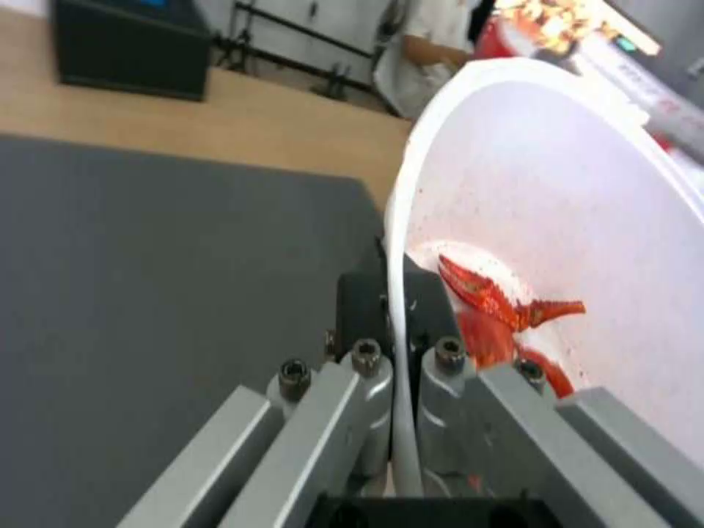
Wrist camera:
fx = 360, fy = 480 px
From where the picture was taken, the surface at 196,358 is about 0.34m away.
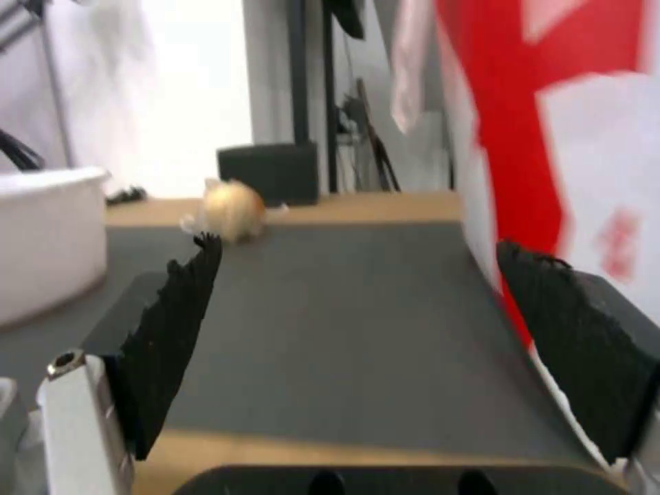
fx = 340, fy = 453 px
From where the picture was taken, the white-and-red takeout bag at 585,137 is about 0.15m away.
